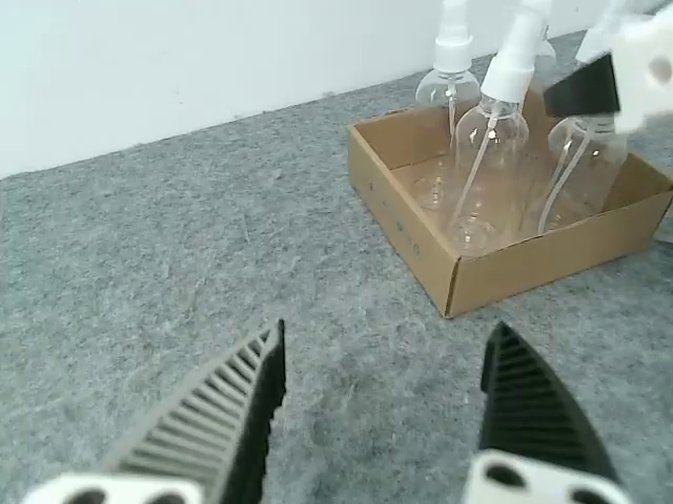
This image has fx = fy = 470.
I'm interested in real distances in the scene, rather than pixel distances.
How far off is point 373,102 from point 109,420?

around 34.0 centimeters

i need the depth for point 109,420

around 23.2 centimeters

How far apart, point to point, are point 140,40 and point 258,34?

around 9.8 centimeters

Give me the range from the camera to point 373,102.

around 44.3 centimeters

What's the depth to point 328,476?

around 20.9 centimeters

